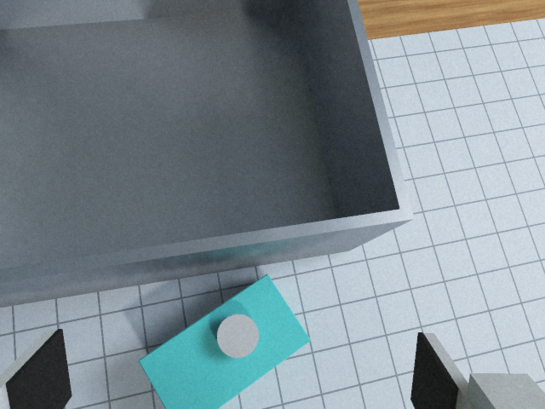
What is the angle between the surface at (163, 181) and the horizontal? 0 degrees
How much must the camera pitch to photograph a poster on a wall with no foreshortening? 74 degrees
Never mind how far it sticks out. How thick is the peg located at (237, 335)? 2 centimeters
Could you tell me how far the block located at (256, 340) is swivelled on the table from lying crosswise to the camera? 34 degrees
